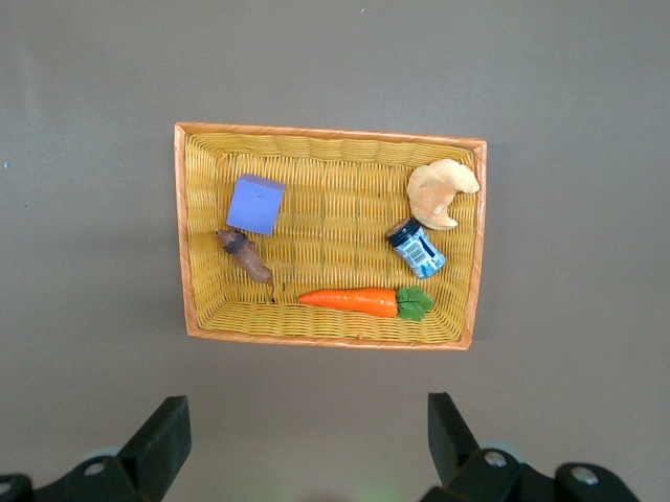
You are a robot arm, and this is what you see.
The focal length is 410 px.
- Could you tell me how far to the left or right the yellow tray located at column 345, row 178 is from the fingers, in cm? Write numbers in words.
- right three centimetres
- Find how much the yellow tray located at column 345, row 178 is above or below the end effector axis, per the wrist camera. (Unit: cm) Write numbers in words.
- up twelve centimetres
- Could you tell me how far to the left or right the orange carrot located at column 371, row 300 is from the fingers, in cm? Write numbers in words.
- right six centimetres
